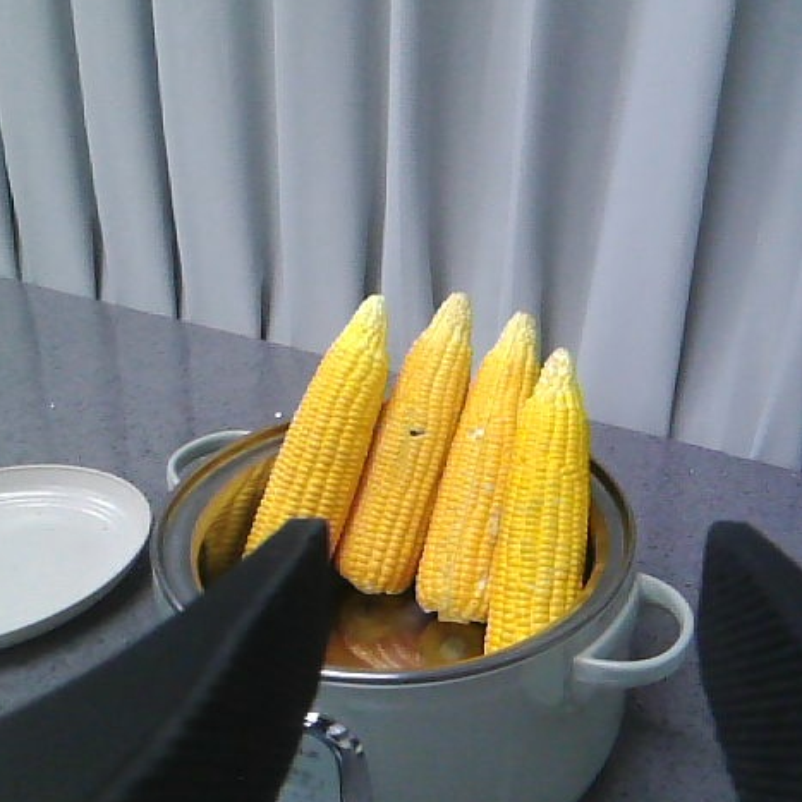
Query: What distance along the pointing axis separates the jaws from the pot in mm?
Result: 169 mm
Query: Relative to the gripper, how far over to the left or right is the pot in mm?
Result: 5 mm left
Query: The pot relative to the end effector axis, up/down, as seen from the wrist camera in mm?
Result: 190 mm down
